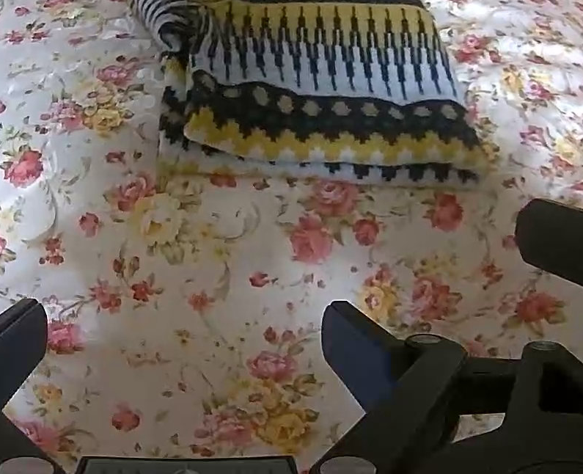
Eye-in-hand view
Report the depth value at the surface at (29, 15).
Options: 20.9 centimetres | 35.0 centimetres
35.0 centimetres
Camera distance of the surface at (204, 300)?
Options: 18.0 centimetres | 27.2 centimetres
27.2 centimetres
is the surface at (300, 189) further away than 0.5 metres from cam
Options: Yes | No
No
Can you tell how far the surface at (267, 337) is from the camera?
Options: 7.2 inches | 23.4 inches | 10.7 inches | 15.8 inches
10.7 inches
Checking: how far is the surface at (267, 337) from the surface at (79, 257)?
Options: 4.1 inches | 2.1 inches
4.1 inches
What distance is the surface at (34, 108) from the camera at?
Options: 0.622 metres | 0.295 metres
0.295 metres
